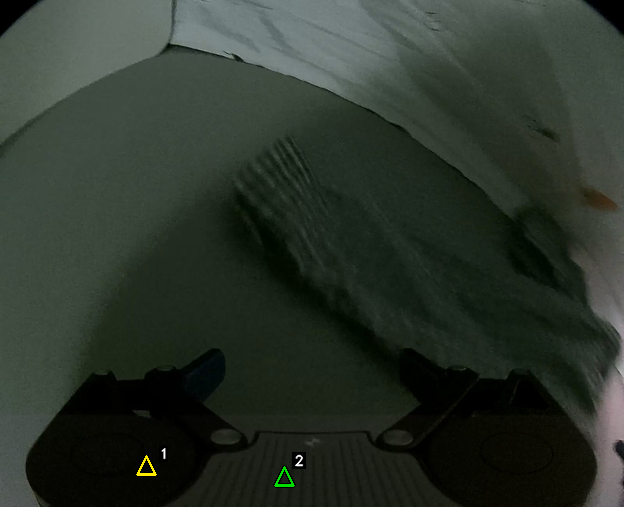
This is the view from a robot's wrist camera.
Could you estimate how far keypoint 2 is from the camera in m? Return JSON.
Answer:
{"estimate_m": 0.048}
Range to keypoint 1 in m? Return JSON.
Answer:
{"estimate_m": 0.045}
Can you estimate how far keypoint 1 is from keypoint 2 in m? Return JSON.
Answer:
{"estimate_m": 0.030}
